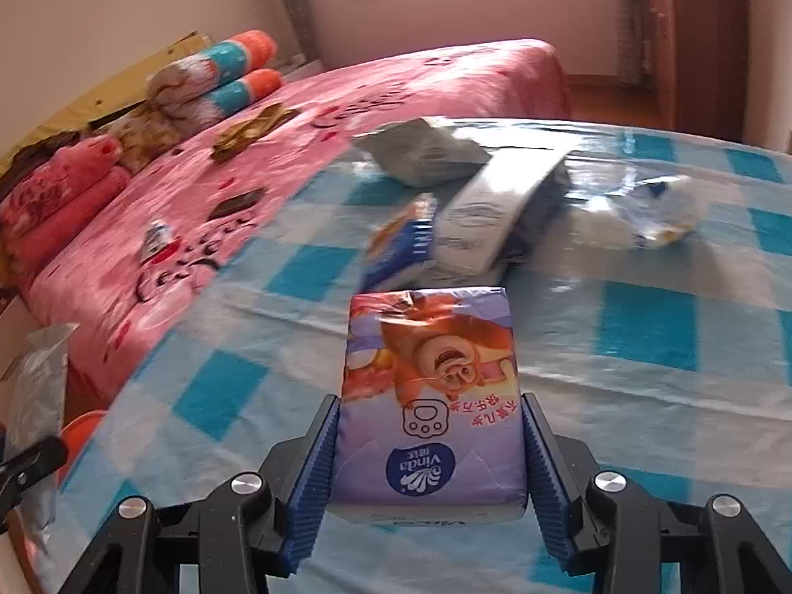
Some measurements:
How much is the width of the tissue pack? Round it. 5 cm
